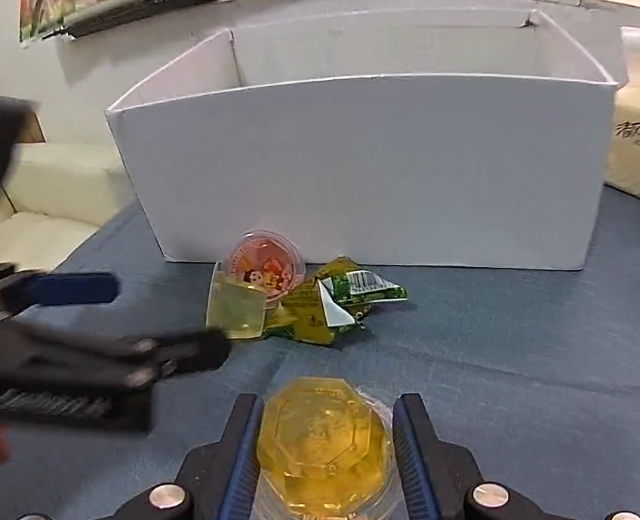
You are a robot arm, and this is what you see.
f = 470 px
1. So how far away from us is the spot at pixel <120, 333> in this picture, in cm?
about 27.5 cm
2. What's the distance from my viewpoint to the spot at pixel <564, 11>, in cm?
about 39.2 cm
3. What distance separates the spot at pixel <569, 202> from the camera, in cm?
about 22.6 cm
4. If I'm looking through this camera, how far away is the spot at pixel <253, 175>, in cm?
about 26.0 cm
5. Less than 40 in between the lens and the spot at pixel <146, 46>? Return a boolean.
true
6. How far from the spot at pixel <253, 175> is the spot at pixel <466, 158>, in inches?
about 4.6 in
